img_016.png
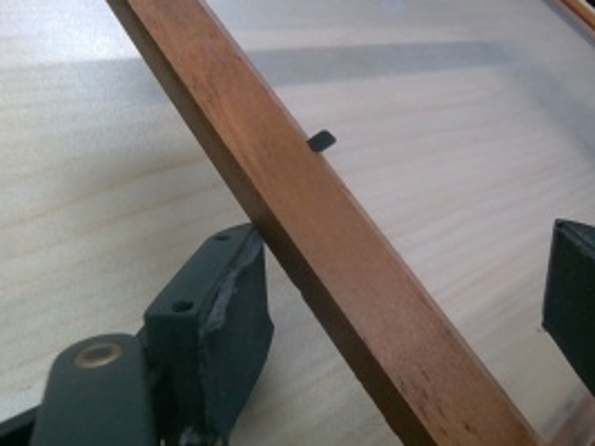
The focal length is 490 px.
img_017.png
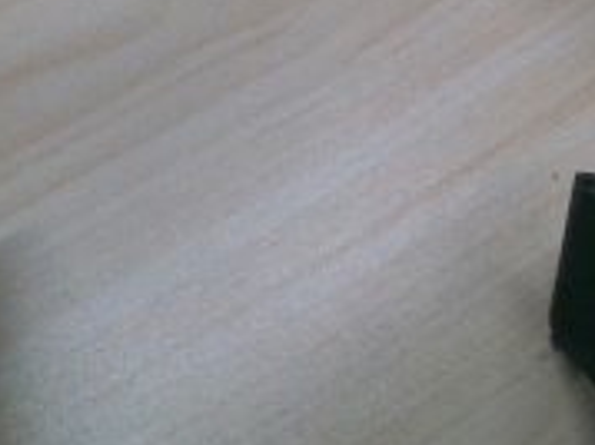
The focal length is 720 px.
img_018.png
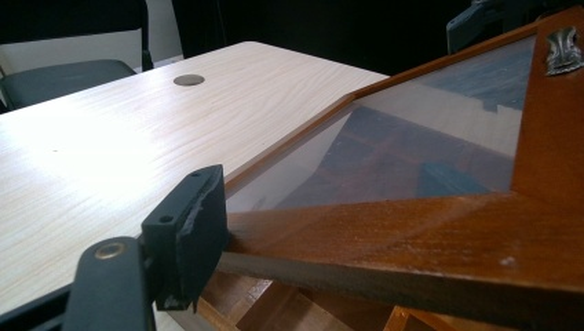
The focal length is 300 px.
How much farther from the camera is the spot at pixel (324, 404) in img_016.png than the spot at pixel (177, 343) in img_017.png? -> 2.1 centimetres
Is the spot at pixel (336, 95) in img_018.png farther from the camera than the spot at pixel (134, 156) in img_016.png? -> Yes
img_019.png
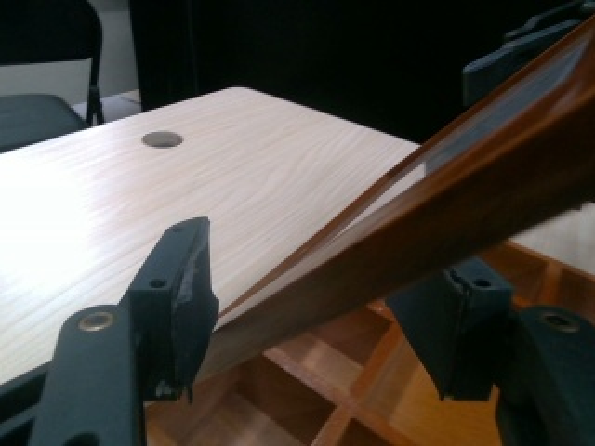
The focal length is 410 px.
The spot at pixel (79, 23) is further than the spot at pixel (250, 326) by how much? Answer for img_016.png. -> 9.3 centimetres
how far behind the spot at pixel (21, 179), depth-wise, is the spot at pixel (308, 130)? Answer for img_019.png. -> 19.8 centimetres
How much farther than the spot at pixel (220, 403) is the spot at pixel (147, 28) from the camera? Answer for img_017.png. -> 2.4 centimetres
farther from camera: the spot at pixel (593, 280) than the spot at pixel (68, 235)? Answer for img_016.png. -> No
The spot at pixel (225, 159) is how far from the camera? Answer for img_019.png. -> 46.7 centimetres
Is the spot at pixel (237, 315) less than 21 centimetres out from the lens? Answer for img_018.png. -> Yes
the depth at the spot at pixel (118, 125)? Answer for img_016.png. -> 15.8 centimetres
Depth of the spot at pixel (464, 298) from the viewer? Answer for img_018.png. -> 5.2 centimetres
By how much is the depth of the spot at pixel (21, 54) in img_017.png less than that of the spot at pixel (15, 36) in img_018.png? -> 63.9 centimetres
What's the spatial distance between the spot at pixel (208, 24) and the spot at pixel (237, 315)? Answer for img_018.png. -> 152.5 centimetres
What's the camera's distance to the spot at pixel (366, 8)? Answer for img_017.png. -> 13.2 centimetres
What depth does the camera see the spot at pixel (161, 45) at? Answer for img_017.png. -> 12.3 centimetres
